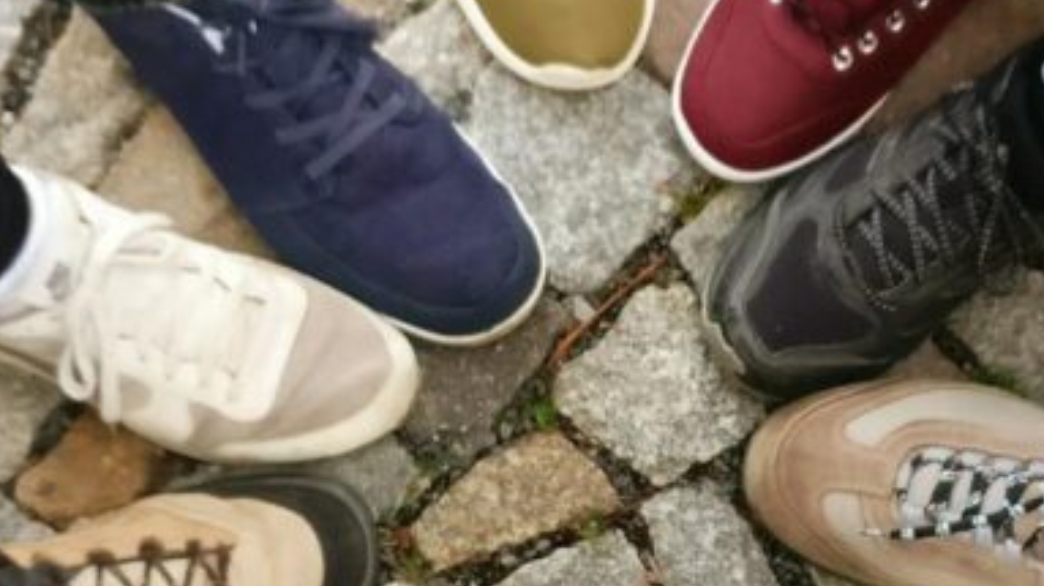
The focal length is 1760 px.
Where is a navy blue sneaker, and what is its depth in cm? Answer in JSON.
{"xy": [339, 153], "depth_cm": 87.4}
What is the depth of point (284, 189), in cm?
89.0
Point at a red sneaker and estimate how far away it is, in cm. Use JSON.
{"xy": [802, 44], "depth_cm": 90.5}
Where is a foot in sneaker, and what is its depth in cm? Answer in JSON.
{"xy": [183, 336], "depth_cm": 86.4}
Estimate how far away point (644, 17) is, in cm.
92.9
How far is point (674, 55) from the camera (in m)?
0.945
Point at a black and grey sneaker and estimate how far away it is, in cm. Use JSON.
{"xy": [879, 243], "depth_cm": 87.8}
